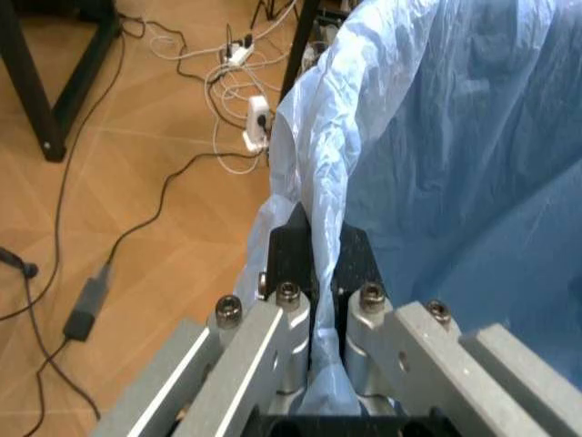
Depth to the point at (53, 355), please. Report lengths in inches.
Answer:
29.0 inches
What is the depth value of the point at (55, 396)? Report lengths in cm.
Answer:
69.9 centimetres
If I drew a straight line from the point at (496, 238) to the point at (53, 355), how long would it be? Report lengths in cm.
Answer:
94.9 centimetres
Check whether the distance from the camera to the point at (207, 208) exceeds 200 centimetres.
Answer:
nope
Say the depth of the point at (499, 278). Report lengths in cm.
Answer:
18.7 centimetres
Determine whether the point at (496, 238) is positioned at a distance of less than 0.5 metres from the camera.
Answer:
yep
